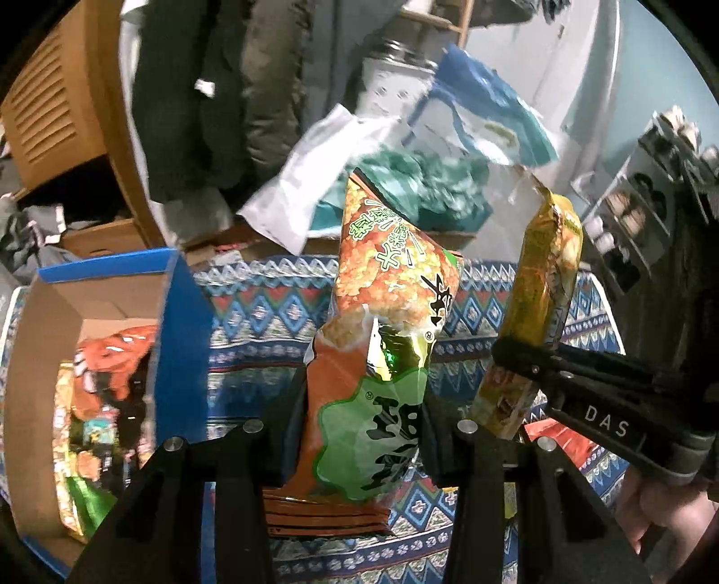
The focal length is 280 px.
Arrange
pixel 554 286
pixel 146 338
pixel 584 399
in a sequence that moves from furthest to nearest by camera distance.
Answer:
pixel 146 338, pixel 554 286, pixel 584 399

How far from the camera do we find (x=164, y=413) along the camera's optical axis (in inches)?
5.13

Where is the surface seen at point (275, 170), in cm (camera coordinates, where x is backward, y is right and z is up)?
(-39.2, -13.2, 21.1)

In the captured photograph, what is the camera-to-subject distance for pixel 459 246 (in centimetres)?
53.3

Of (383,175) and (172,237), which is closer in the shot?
(383,175)

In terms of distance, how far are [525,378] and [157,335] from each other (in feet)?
0.738

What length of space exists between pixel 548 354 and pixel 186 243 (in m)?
0.732

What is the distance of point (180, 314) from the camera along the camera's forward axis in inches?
6.96

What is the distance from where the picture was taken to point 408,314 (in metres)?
0.097

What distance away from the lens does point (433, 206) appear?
1.281 feet

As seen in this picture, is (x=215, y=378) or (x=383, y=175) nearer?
(x=215, y=378)

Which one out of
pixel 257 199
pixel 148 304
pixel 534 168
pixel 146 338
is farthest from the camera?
pixel 257 199

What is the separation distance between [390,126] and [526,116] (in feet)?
0.949

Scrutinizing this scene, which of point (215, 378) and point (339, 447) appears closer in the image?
point (339, 447)

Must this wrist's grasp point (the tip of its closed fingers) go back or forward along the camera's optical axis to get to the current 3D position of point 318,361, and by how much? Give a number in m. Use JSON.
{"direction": "back", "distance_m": 0.027}

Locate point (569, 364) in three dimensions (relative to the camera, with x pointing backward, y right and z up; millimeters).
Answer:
(-96, 96, -28)

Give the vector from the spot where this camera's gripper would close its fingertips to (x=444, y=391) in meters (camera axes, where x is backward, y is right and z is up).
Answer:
(-0.141, 0.092, -0.059)

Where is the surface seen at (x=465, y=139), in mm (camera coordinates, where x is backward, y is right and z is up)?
(-329, 156, 237)

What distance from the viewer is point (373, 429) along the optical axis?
0.086 metres

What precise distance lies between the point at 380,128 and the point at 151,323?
1.654 feet

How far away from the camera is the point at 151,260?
0.175m

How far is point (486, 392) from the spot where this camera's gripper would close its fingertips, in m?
0.093

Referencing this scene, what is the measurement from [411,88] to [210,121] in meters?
0.427

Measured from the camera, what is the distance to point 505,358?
14.0 cm

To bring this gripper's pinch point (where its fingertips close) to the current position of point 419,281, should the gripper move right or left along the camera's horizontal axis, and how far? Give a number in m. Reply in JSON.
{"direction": "right", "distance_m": 0.023}

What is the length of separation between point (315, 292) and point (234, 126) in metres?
0.318

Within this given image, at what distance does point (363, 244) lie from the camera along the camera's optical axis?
105 millimetres
